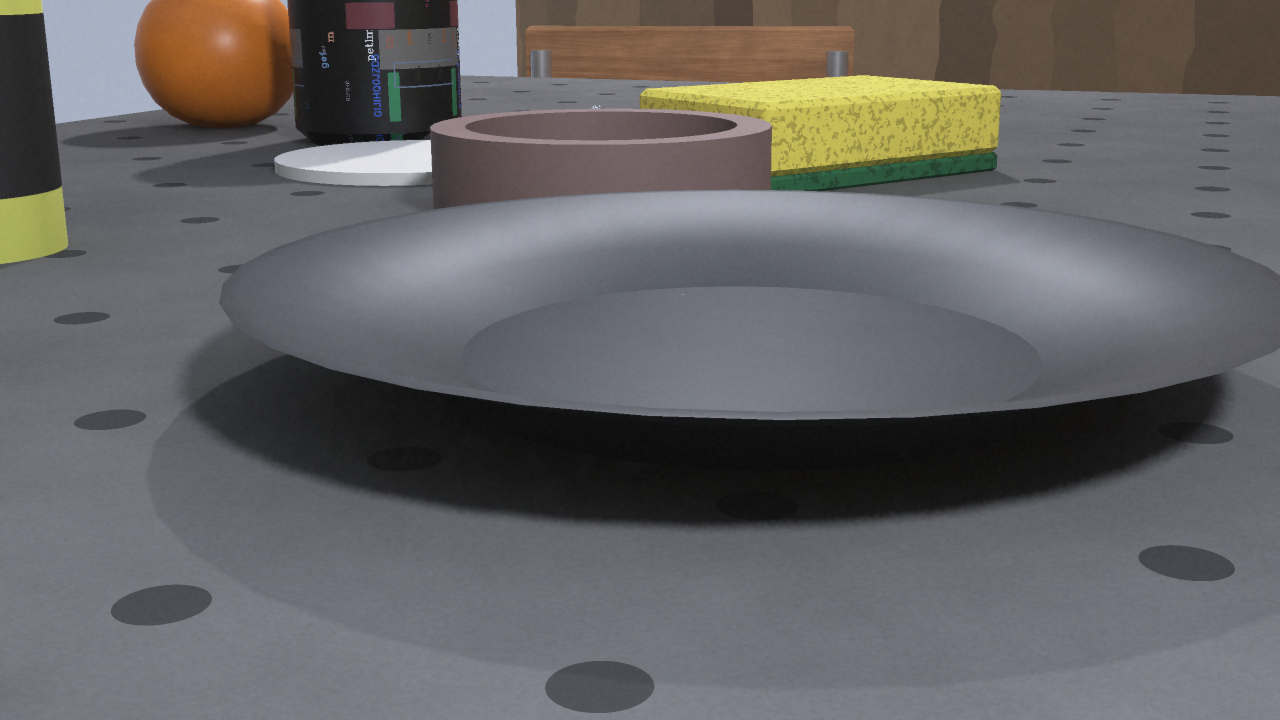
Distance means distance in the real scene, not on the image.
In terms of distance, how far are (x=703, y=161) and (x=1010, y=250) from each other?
0.347ft

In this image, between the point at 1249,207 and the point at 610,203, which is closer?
the point at 610,203

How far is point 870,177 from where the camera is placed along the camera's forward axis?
1.485 feet

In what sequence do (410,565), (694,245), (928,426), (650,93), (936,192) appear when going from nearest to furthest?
(410,565)
(928,426)
(694,245)
(936,192)
(650,93)

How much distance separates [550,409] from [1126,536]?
71mm

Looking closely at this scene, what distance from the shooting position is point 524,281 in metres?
0.282

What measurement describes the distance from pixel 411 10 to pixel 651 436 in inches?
15.25

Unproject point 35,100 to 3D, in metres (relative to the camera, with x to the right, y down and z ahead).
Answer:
(-0.142, -0.061, 0.341)

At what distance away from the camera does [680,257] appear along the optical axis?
0.985ft

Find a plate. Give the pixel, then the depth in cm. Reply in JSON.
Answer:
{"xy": [759, 319], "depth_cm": 26.6}

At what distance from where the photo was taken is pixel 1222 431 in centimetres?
21.4

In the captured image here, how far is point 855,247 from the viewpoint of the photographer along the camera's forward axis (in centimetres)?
29.9

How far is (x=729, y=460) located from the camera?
0.195 meters

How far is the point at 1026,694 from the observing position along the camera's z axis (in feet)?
0.449

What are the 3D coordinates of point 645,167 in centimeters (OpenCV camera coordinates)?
(0.1, -4.8, 36.2)

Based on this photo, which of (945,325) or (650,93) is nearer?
(945,325)

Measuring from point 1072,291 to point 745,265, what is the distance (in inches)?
2.69

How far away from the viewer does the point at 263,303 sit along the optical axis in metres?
0.222
